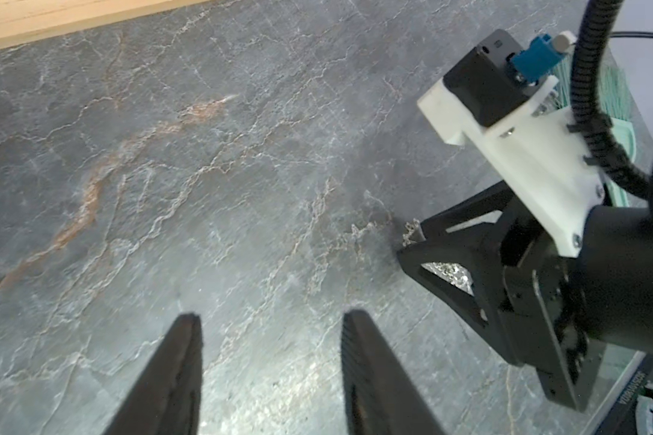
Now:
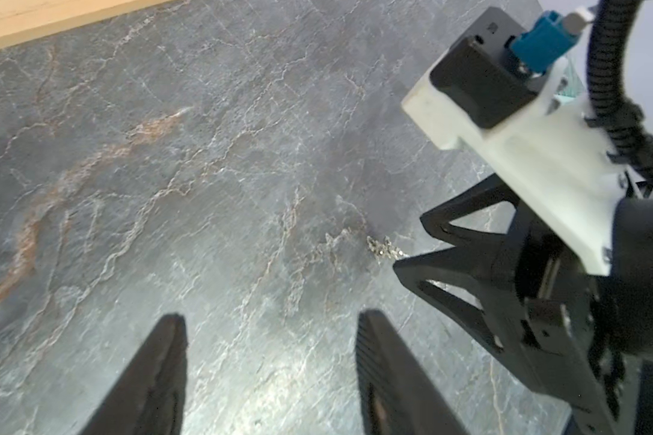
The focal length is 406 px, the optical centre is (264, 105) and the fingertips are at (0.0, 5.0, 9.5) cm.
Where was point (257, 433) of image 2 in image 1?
[274, 393]
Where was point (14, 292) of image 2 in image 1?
[78, 237]
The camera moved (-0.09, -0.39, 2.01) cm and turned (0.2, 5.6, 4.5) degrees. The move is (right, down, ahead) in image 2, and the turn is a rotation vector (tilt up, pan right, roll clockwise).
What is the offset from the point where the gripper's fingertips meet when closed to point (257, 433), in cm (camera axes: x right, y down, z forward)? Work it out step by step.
In image 1: (274, 393)
Lens distortion: small
With the camera's turn undone = (274, 393) rotated by (-0.2, -5.6, -4.5) degrees = (257, 395)
Shift in y = 395 − 433 = -38 px
Pixels from centre = 395 − 105 = 290 px
Depth = (focal length × move down − pixels from centre × move ahead) ÷ shift = (406 × (-0.39) − 290 × 2.01) ÷ (-38) = (-158.34 − 582.9) ÷ (-38) = -741.24 ÷ (-38) = 19.5 cm
Right of the camera ≈ -0.4 cm
Down from the camera ≈ 14.8 cm
Offset = (right, down, depth) − fingertips = (-0.4, 14.8, 19.5) − (0.0, 5.0, 9.5) = (-0.4, 9.8, 10.0) cm
Would the fingertips close on that exact spot? no
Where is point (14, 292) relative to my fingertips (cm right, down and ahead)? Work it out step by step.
In image 1: (78, 237)
Lens distortion: small
With the camera's turn undone = (78, 237) rotated by (-0.2, -5.6, -4.5) degrees = (39, 262)
Shift in y = 262 − 292 = -30 px
Pixels from centre = 262 − 105 = 157 px
Depth = (focal length × move down − pixels from centre × move ahead) ÷ shift = (406 × (-0.39) − 157 × 2.01) ÷ (-30) = (-158.34 − 315.57) ÷ (-30) = -473.91 ÷ (-30) = 15.8 cm
Right of the camera ≈ -9.8 cm
Down from the camera ≈ 6.8 cm
Offset = (right, down, depth) − fingertips = (-9.8, 6.8, 15.8) − (0.0, 5.0, 9.5) = (-9.8, 1.8, 6.3) cm
Would the fingertips close on that exact spot? no
